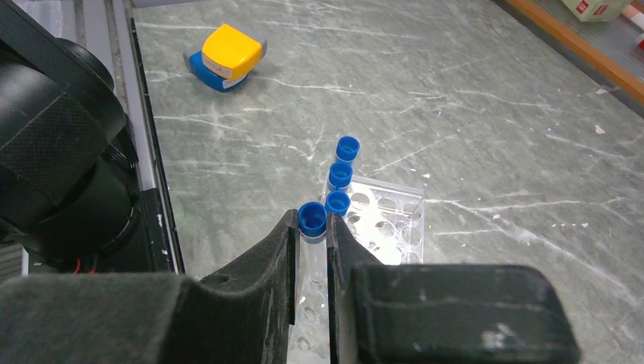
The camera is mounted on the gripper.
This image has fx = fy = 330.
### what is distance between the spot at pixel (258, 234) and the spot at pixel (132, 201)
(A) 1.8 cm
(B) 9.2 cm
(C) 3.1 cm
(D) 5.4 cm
(B)

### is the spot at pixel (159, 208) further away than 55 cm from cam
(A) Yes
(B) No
(B)

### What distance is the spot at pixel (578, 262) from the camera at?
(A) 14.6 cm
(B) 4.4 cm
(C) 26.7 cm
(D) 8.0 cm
(C)

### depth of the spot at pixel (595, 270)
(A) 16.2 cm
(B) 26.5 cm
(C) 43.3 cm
(B)

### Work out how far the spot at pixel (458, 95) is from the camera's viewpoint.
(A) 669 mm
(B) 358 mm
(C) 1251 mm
(B)

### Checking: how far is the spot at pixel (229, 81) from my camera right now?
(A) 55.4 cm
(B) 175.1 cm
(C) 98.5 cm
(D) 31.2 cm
(D)

